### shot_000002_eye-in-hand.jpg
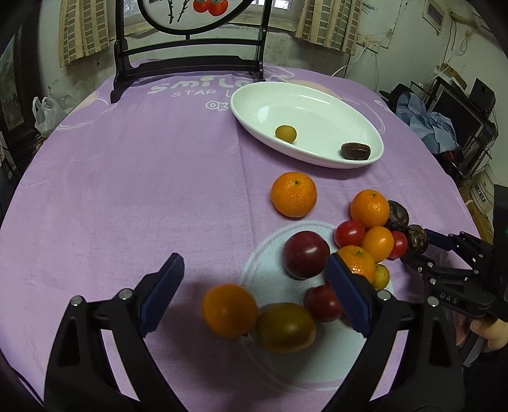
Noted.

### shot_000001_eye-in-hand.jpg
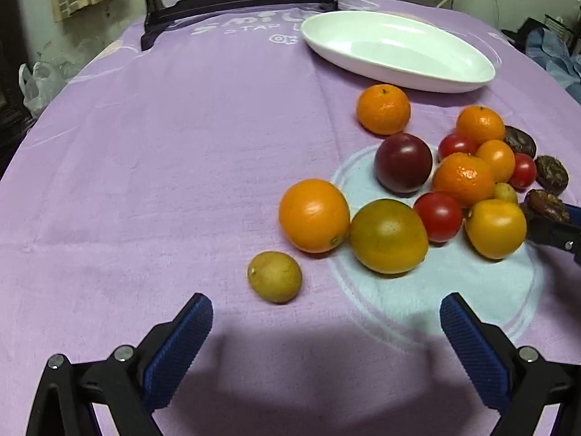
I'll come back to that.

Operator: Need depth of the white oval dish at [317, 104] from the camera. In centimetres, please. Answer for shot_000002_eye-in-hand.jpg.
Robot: 34.4
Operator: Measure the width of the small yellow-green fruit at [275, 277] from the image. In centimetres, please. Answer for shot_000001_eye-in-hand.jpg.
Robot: 2.7
